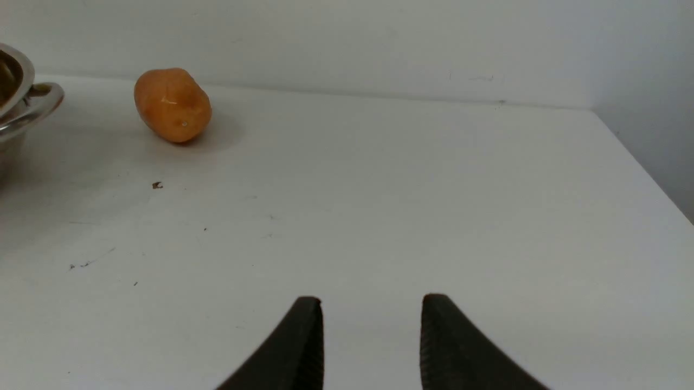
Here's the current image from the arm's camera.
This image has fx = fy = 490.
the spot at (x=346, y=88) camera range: 579 mm
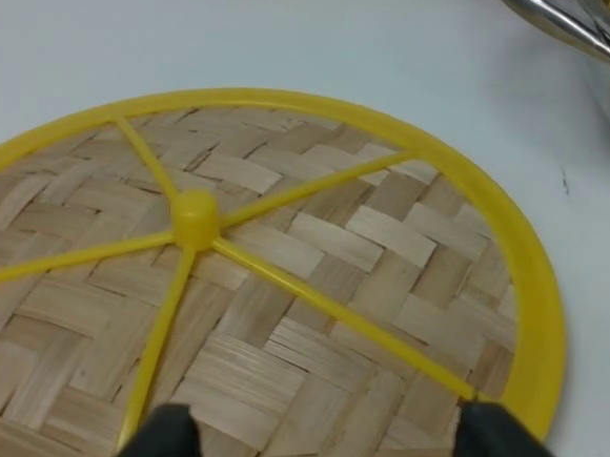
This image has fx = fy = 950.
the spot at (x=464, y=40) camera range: 428 mm
